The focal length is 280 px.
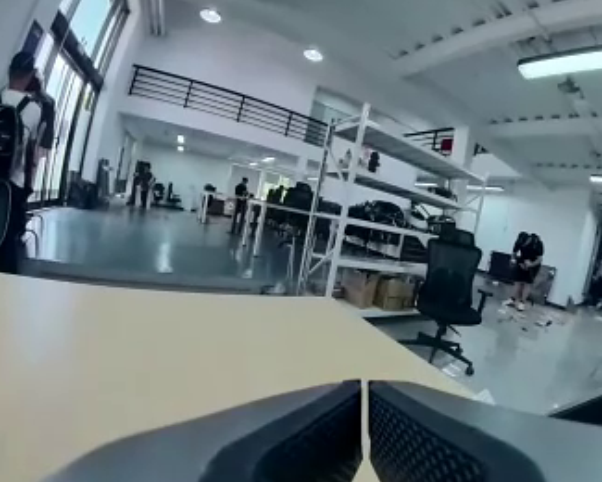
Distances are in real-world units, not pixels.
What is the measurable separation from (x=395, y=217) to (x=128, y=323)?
243.9 cm

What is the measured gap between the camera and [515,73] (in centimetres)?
206.1

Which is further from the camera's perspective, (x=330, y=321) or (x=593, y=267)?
(x=593, y=267)

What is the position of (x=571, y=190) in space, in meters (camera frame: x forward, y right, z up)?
(3.654, 4.942, 1.027)

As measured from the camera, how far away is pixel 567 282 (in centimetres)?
362.5

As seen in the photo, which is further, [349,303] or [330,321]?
[349,303]

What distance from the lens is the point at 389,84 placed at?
9.697 ft

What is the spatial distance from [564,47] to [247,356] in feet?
9.926

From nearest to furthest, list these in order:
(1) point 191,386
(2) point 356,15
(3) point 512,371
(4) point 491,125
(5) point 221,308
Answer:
(1) point 191,386, (5) point 221,308, (3) point 512,371, (2) point 356,15, (4) point 491,125

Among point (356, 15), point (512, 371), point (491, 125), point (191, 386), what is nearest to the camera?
point (191, 386)

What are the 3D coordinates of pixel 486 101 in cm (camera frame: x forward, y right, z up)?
(280.8, 224.1, 182.0)

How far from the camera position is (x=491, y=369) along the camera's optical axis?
1.814 meters

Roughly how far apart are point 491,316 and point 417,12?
147.40 inches

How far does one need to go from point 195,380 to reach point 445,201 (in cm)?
293.1

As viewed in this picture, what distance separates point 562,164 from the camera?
3.508 m

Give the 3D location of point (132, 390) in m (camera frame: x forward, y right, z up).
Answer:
(0.346, -0.240, -0.199)

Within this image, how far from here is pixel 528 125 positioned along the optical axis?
2.822 metres

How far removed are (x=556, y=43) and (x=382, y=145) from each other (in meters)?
1.899

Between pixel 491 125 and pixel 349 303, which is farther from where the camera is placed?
pixel 491 125

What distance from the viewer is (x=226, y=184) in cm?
542.8

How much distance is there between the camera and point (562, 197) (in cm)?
378.5

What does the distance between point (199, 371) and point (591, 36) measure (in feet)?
9.931

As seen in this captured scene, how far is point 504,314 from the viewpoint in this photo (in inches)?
130.92
